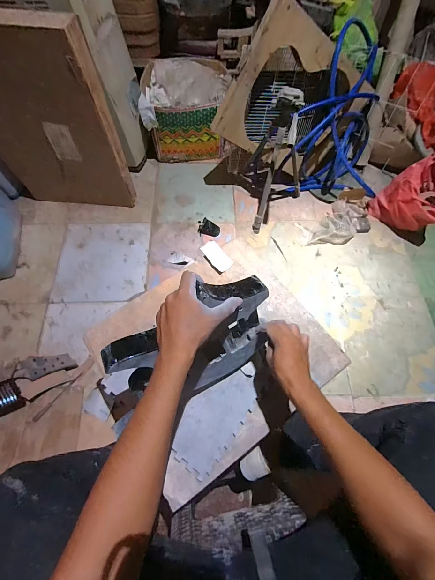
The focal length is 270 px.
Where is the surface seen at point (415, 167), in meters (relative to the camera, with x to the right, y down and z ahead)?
(0.815, -0.507, 1.118)

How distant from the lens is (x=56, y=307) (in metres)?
1.116

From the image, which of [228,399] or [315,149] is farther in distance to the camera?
[315,149]

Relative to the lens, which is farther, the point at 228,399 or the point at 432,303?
the point at 432,303

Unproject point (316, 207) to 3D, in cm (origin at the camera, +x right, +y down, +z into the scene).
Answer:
(49.0, -40.6, 133.9)

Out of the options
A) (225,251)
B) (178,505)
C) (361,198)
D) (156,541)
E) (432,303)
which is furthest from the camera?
(361,198)

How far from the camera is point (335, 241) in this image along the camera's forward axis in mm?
1225

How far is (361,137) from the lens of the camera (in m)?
1.308

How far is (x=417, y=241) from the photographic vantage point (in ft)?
4.203

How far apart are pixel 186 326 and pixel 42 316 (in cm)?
98.3

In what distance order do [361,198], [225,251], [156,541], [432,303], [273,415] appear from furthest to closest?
[361,198] > [432,303] > [225,251] > [273,415] > [156,541]

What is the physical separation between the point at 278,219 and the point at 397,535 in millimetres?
1186

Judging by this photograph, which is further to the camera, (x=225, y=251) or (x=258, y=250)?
(x=258, y=250)

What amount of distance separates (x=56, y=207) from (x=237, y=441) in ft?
4.282

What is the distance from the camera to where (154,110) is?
3.836 feet

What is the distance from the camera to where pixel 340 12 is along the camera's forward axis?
1.217m

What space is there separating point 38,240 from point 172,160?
29.54 inches

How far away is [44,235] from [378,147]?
5.393 ft

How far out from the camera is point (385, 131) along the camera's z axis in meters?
1.284

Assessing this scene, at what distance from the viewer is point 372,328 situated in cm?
111.0

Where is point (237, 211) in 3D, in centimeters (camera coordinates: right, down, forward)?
(10.0, -38.3, 133.2)

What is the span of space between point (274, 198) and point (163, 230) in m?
0.582

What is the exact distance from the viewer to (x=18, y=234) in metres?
1.242
